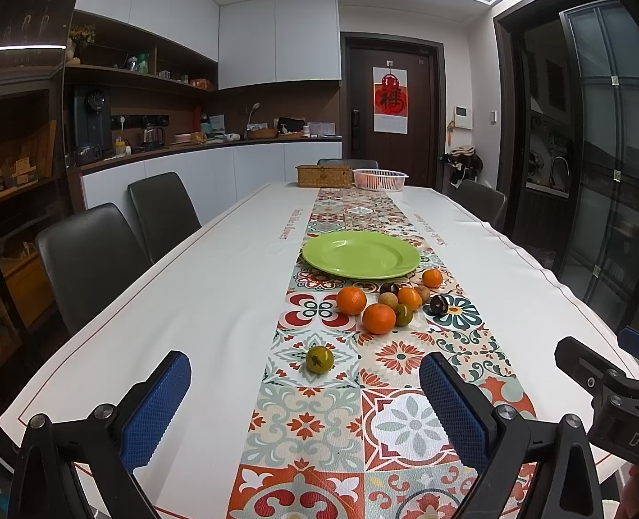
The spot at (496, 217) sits 782 millimeters from the camera.
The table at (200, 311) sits 369 millimeters from the camera.
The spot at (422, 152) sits 2489 millimeters from the camera.
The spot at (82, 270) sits 606 millimeters from the camera.
